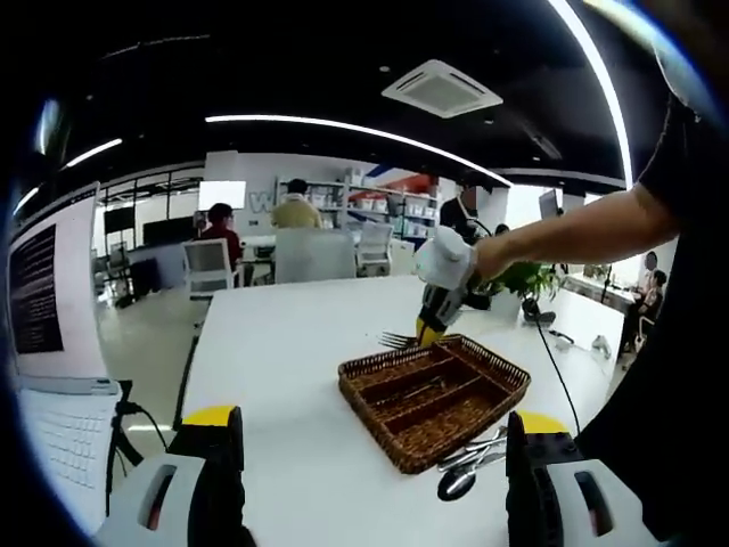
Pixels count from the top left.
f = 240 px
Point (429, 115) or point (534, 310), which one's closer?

point (534, 310)

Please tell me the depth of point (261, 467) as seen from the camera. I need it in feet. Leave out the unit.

0.8

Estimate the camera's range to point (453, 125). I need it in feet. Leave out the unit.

9.6

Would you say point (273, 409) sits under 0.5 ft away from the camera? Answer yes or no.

No

